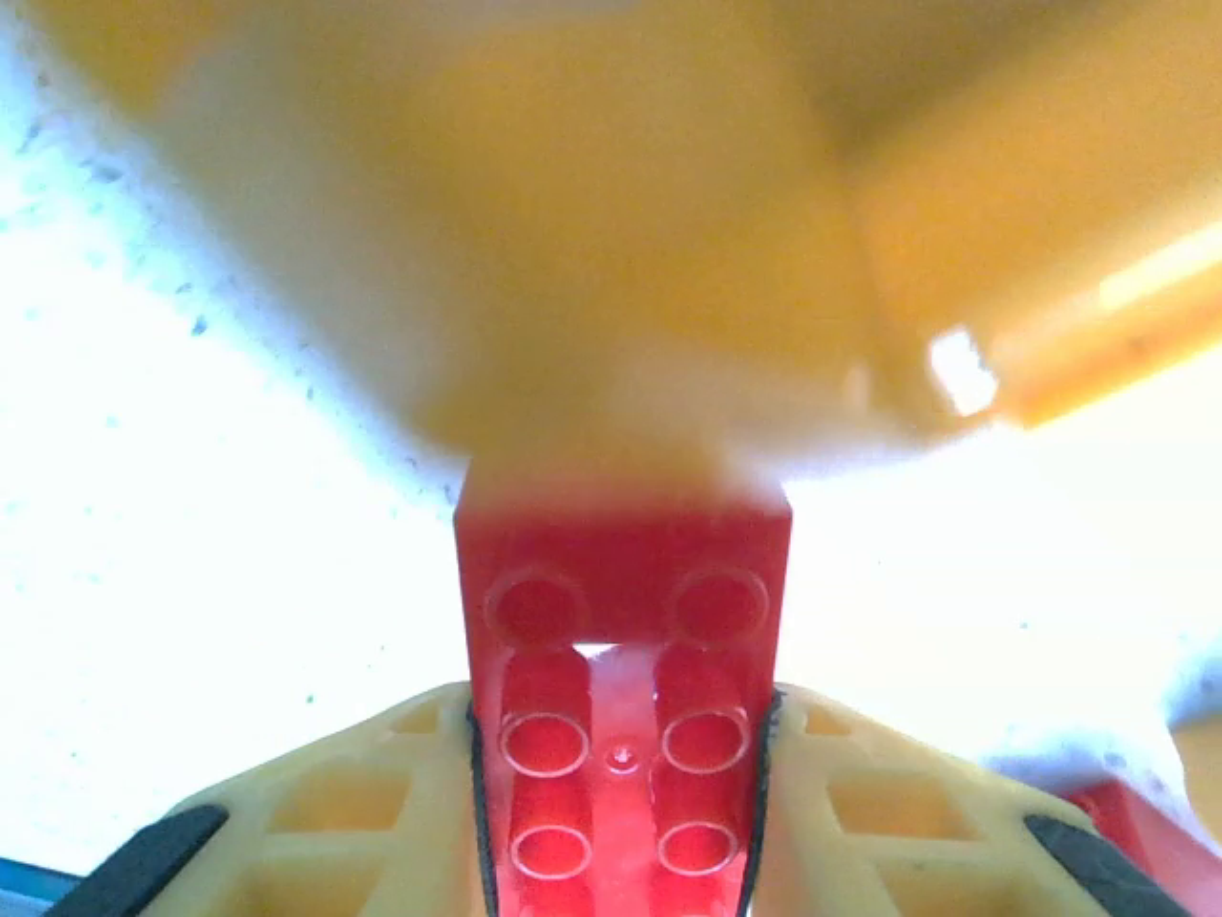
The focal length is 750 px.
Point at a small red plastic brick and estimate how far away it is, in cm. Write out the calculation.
Pixel: (621, 619)
Opposite edges: (474, 701), (768, 705)
Size in the image = √((768 - 474)² + (705 - 701)²) = 294 px
Real size ≈ 3.2 cm
Distance = focal length × real size / size in the image = 750 × 3.2 / 294 = 8.2 cm
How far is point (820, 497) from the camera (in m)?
0.11
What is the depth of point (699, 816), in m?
0.08
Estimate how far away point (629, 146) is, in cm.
9.3
